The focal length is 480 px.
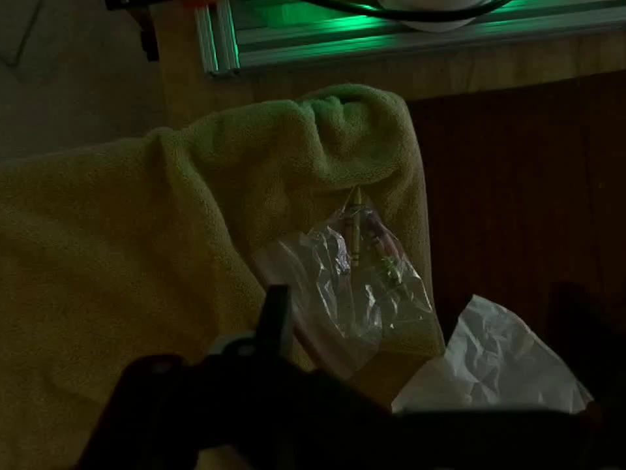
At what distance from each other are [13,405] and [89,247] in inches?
7.65

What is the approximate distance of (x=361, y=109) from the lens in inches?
19.89

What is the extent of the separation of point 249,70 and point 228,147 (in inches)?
4.98

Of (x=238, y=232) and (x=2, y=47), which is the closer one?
(x=238, y=232)

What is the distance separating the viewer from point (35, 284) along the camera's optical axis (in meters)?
0.521

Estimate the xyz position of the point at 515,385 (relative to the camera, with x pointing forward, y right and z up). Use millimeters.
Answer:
(514, 221, -164)

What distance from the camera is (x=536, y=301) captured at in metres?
0.528

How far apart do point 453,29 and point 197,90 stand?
316mm

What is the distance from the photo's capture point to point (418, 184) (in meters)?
0.509

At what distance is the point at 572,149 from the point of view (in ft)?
1.693

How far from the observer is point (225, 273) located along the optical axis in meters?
0.490

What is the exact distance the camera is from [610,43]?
57.7 cm

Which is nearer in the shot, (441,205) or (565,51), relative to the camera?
(441,205)

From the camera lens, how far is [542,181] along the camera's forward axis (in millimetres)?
518

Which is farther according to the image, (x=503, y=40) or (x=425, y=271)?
(x=503, y=40)

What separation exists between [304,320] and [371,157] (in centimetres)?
18.3

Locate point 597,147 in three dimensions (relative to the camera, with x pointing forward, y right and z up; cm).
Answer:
(51.5, 31.3, 9.6)

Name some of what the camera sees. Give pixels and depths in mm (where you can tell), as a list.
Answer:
- crumpled paper towel (502,358): 514 mm
- creased clear bag (325,280)
- beige cloth (108,261): 514 mm
